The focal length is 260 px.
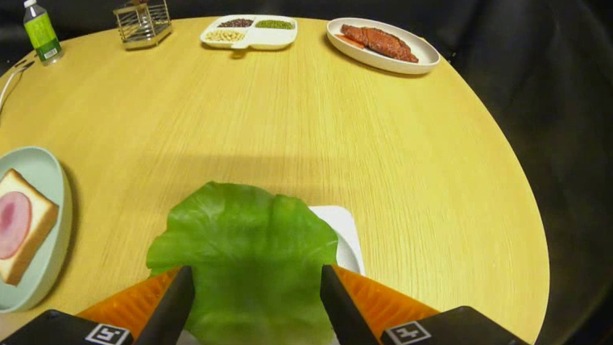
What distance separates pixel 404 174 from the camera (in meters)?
0.257

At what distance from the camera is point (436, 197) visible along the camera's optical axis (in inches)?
9.61

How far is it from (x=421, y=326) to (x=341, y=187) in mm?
171

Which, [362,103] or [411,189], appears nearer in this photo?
[411,189]

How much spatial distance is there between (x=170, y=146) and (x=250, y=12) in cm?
49.0

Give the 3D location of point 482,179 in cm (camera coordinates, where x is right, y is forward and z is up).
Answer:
(21.5, 27.0, -1.0)

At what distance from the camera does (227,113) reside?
0.283 metres

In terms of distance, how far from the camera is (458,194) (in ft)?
0.819

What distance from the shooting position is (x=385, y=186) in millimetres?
244

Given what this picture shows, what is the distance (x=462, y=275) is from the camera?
0.631 ft

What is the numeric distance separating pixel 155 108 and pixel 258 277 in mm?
263

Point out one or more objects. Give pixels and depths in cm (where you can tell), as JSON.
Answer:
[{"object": "divided white dish", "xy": [248, 31], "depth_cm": 38.7}, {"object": "green bottle", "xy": [42, 31]}, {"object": "wire rack", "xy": [141, 20]}, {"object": "oval white plate", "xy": [420, 59]}, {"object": "white tray", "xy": [344, 233], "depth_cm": 20.1}, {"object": "pale green plate", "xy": [50, 178], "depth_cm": 17.9}]

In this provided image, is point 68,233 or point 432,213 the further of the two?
point 432,213

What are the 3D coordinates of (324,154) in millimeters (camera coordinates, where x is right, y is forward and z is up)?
(18, 260, 20)

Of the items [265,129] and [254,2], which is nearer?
[265,129]

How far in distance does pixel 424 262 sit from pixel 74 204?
12.89 inches

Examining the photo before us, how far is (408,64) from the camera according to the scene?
1.152ft

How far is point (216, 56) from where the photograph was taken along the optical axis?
0.370 metres
